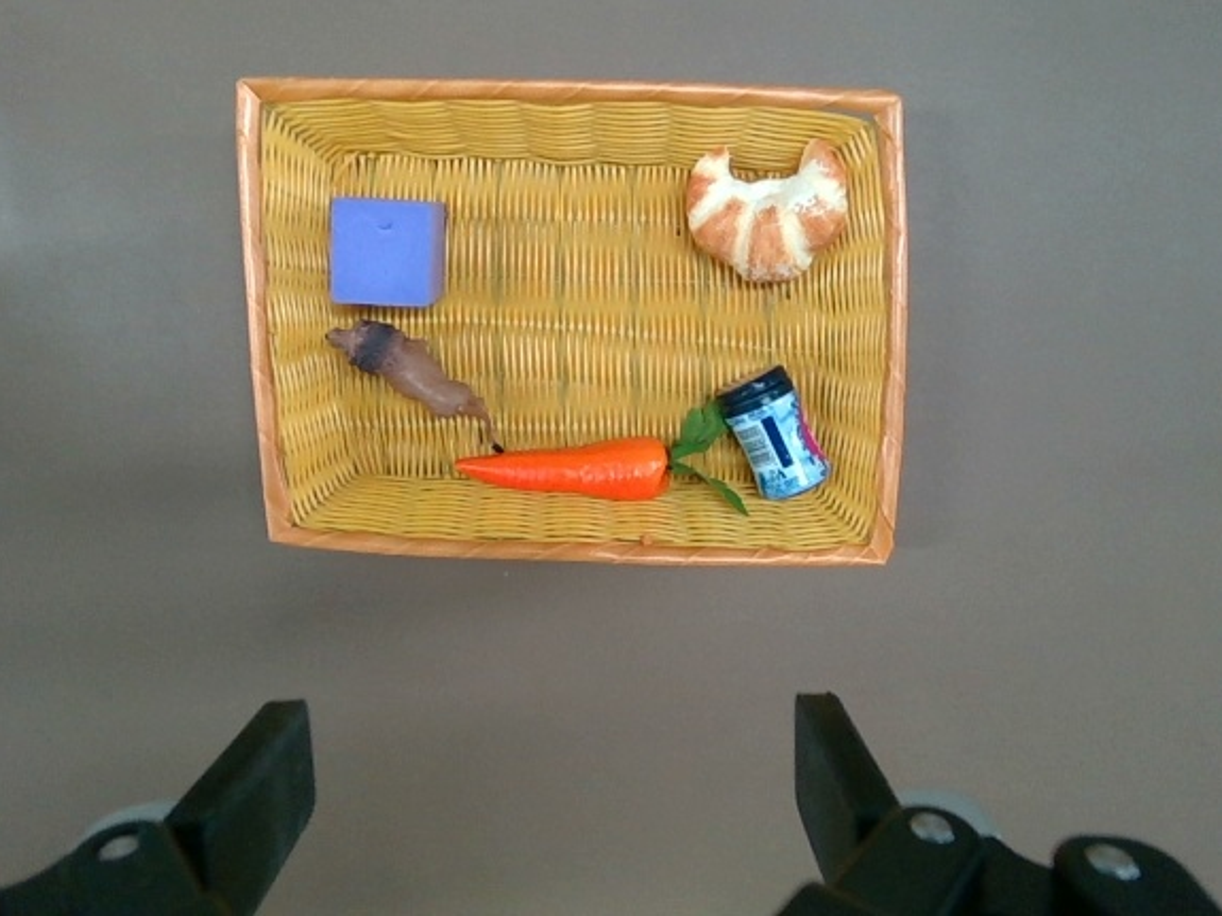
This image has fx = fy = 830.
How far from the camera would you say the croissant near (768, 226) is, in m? 0.496 metres.
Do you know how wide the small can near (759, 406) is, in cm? 4.1 centimetres.
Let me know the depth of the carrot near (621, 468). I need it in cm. 53.8 centimetres.
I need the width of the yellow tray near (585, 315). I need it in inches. 15.5 inches.
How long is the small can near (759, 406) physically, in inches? 3.1 inches.
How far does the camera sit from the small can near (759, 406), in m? 0.515 metres.
